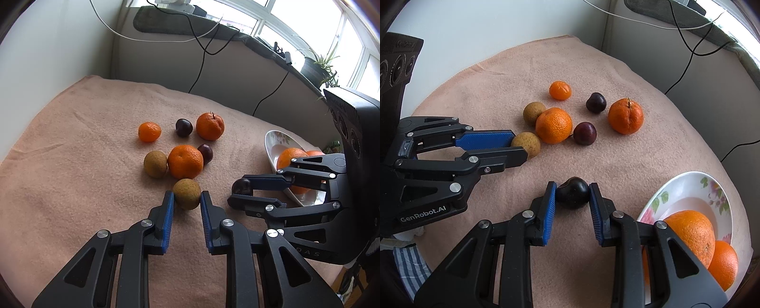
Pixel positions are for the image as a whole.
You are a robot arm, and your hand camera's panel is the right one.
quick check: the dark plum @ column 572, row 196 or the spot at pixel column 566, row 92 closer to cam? the dark plum @ column 572, row 196
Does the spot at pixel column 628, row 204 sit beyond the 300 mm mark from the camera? no
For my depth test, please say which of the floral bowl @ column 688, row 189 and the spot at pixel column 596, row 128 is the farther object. the spot at pixel column 596, row 128
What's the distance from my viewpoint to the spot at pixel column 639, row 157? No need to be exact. 148 mm
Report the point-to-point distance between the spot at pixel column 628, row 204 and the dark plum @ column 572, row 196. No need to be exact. 60 mm
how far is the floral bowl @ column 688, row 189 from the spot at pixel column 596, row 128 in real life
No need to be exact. 126 mm
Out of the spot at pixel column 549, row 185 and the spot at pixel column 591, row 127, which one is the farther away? the spot at pixel column 591, row 127
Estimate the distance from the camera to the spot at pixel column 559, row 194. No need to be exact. 114 mm
